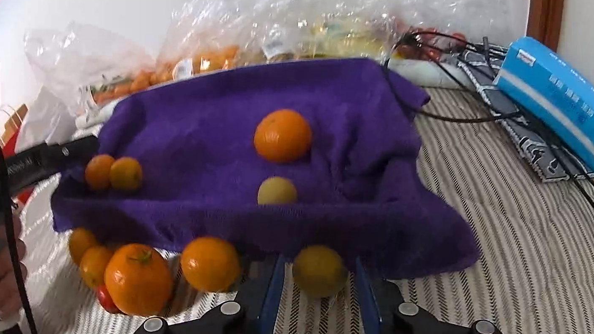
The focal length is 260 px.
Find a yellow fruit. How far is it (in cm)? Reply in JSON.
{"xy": [320, 271], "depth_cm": 11.5}
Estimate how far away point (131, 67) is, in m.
0.363
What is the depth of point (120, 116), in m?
0.255
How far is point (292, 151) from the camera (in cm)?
18.2
